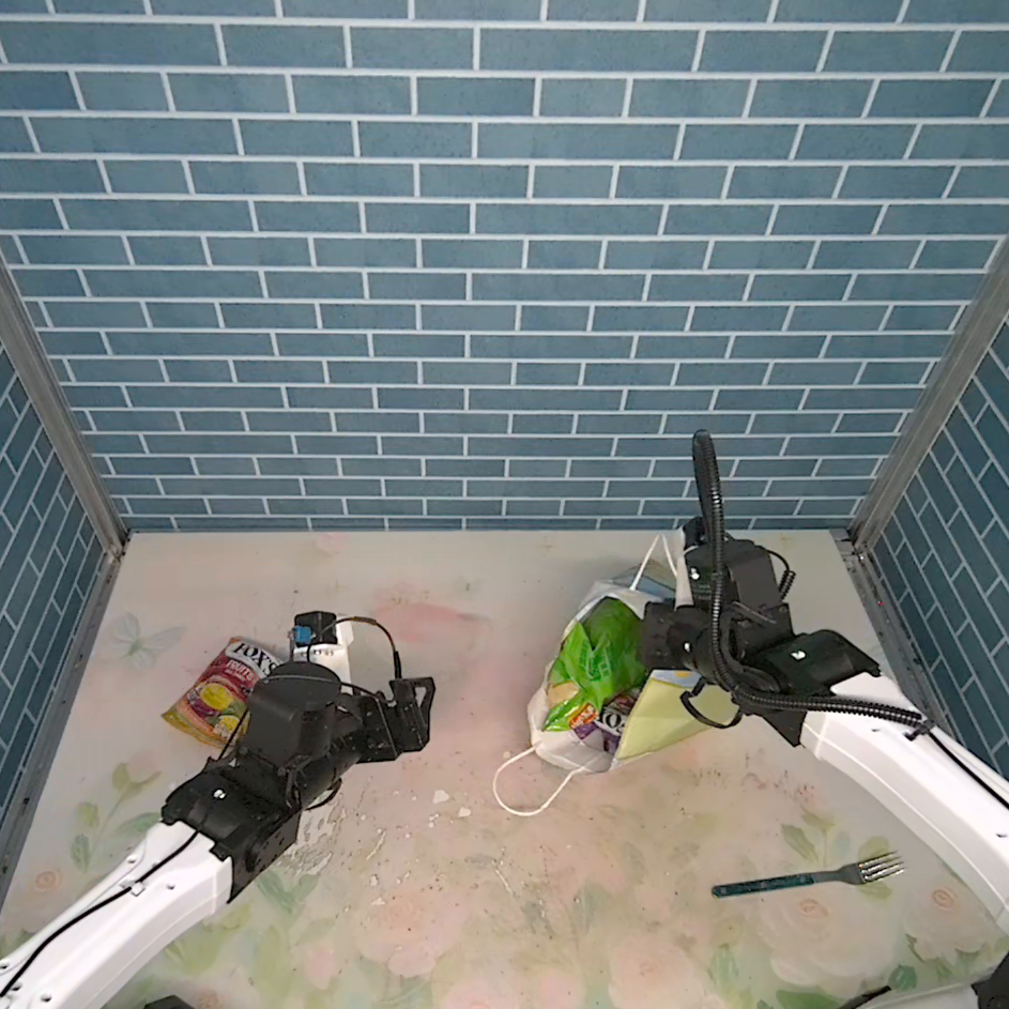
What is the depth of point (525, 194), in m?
0.888
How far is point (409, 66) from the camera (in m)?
0.791
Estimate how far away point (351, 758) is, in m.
0.697
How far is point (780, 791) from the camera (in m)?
0.968
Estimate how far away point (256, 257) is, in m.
0.946
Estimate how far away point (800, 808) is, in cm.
95.0
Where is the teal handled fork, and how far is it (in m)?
(867, 870), 0.881 m
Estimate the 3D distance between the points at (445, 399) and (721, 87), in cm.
47.7
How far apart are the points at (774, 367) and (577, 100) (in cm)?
44.3
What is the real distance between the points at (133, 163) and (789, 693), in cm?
86.3
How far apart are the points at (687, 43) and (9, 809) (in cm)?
115.8
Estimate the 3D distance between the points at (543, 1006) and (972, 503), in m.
0.824
